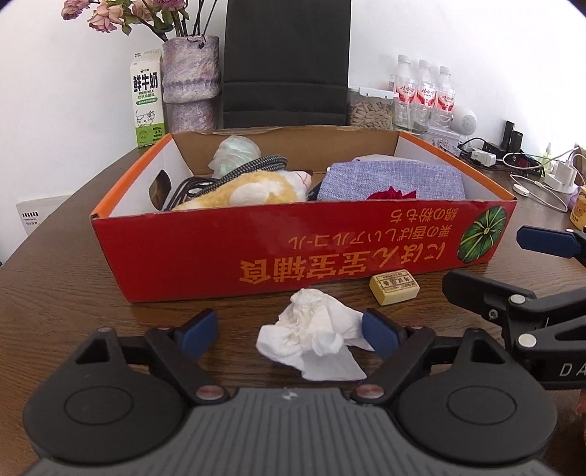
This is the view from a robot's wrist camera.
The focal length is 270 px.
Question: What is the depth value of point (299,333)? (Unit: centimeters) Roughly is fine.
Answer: 13

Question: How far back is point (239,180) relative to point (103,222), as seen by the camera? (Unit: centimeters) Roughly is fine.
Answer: 4

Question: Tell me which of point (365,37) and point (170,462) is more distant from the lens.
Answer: point (365,37)

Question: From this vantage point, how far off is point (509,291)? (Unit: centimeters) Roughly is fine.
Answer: 9

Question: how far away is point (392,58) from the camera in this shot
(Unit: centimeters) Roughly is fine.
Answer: 53

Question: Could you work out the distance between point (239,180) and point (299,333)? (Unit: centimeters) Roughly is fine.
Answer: 10

